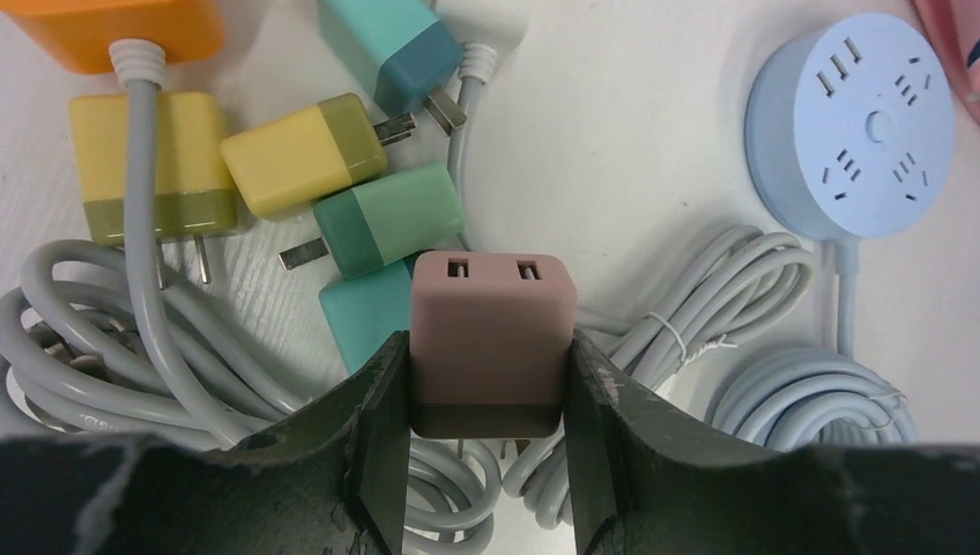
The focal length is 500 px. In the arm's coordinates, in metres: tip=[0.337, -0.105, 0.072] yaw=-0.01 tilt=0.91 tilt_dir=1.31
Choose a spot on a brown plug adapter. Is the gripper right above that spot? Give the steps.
Brown plug adapter: pixel (494, 330)
Going straight down, the gripper lands at: (491, 341)
Offset right in the picture ≈ -0.009 m
Offset up in the picture ≈ 0.007 m
Picture right, in the arm's axes = (cos(yaw), sin(yaw)) = (cos(-0.01), sin(-0.01)) = (1.000, -0.010)
Picture up, in the arm's axes = (-sin(yaw), cos(yaw)) = (0.010, 1.000)
Move = offset right * picture right + offset up * picture up = -0.009 * (1.000, -0.010) + 0.007 * (0.010, 1.000) = (-0.009, 0.007) m
Goal = tip + move = (0.337, -0.105) + (-0.009, 0.007) = (0.328, -0.098) m
Distance to move = sqrt((-0.009)^2 + 0.007^2) = 0.011 m
Lined up (within 0.02 m)? 0.011 < 0.02, so yes
